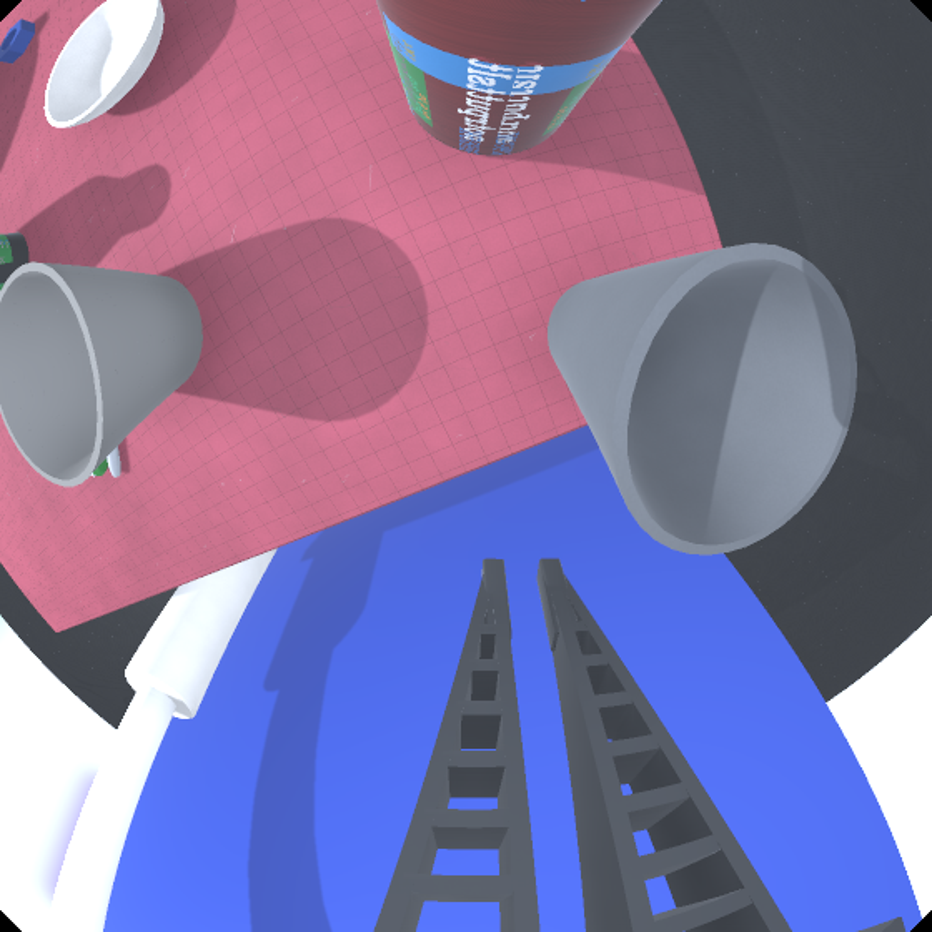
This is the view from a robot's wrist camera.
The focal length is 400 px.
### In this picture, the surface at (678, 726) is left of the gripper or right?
right

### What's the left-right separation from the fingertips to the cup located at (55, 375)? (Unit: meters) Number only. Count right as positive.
-0.205

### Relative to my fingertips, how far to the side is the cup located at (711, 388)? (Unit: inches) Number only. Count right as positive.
2.7

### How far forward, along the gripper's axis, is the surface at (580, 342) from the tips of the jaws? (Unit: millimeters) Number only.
11

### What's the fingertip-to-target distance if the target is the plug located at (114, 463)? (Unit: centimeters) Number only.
23.9

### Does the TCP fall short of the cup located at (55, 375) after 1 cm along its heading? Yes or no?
yes

